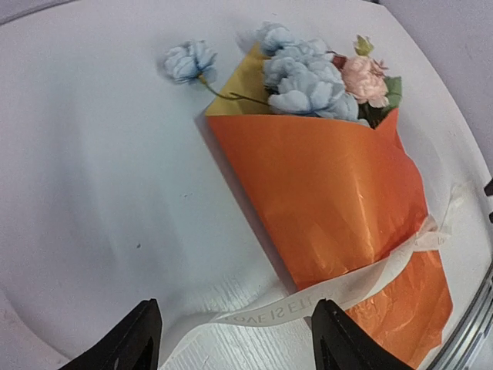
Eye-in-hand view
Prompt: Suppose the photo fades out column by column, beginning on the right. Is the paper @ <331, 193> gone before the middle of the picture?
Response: Yes

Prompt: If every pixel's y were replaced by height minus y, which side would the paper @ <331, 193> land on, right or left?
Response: Right

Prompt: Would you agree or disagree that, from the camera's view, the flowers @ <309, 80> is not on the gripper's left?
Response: Agree

